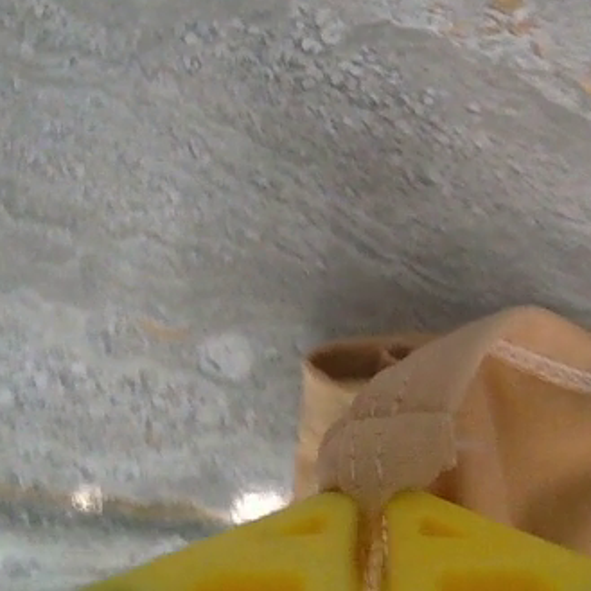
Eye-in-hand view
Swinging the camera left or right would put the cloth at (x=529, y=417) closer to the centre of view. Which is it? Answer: Right.
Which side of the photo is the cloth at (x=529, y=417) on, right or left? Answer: Right.
